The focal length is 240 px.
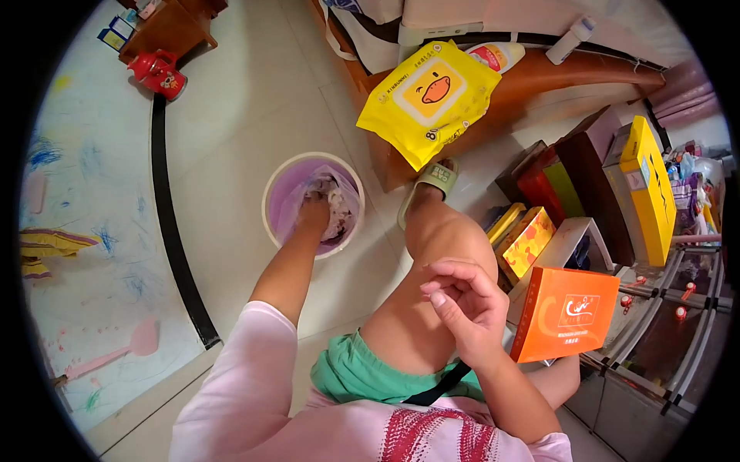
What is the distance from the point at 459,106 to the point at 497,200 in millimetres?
531

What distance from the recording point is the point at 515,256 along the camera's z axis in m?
0.43

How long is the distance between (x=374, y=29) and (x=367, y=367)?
47.1 centimetres

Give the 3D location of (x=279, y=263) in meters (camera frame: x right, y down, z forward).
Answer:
(-0.155, 0.049, 0.335)

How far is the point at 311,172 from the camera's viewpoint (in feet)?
1.55

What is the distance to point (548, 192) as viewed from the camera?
51.2 centimetres

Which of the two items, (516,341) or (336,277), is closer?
(516,341)

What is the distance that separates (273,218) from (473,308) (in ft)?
1.43

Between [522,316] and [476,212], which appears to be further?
[476,212]

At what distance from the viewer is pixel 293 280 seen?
32.4 centimetres

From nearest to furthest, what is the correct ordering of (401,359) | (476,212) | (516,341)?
(401,359), (516,341), (476,212)

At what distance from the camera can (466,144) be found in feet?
2.17

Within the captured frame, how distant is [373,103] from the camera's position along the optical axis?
0.791 feet

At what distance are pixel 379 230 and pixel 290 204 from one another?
0.32 metres

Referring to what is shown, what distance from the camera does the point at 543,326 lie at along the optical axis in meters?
0.31

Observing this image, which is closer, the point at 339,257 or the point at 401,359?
the point at 401,359

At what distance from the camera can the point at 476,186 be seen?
1049 millimetres

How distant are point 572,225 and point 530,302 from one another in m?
0.23

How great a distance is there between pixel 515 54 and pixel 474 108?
16.6cm

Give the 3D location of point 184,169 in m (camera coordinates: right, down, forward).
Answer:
(-0.818, -0.259, 0.704)

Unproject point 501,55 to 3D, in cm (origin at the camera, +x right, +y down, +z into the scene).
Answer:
(18.3, -26.9, 25.3)

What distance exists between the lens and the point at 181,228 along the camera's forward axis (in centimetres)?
72.6

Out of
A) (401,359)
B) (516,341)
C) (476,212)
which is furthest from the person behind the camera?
(476,212)
